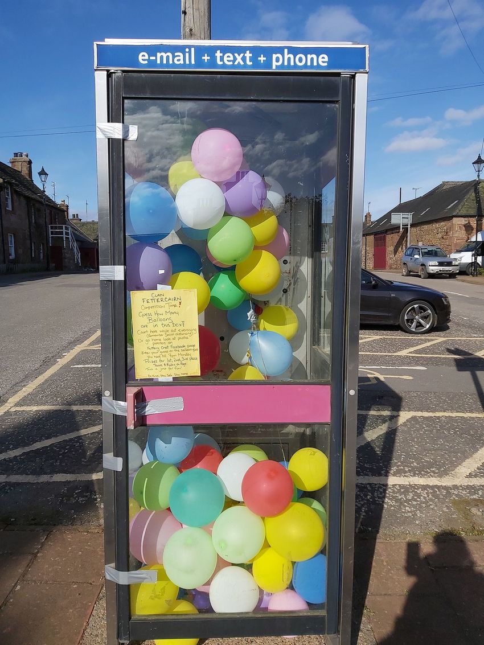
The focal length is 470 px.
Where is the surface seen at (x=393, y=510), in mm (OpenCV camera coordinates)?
(1125, 1398, 3527)

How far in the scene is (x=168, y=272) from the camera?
229 cm

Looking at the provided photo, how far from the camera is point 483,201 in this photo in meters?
29.1

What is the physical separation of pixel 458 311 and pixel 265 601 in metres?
12.4

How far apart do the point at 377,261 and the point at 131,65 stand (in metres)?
42.4

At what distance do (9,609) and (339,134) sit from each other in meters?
2.89

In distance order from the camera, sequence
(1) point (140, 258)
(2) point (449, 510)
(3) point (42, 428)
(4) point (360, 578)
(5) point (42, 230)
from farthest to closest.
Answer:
(5) point (42, 230), (3) point (42, 428), (2) point (449, 510), (4) point (360, 578), (1) point (140, 258)

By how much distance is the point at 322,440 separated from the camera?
2.39 metres

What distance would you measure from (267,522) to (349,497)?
41 cm

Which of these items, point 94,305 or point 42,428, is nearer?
point 42,428

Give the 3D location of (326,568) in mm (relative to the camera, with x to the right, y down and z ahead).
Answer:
(397, 1154, 2225)

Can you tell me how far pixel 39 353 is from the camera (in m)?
8.16

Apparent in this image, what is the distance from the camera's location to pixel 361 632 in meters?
2.41

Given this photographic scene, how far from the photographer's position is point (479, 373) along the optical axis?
7.24m

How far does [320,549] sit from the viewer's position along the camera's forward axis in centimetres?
225

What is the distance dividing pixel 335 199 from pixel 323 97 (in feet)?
1.39

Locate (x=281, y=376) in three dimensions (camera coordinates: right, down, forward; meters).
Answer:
(0.21, 0.29, 2.51)

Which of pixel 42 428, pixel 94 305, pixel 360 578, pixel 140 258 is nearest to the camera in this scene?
pixel 140 258

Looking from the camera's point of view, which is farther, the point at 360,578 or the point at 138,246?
the point at 360,578

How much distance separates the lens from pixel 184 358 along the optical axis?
2223 mm

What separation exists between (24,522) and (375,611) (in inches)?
93.5

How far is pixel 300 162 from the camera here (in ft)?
8.14

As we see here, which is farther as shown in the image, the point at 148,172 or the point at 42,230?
the point at 42,230
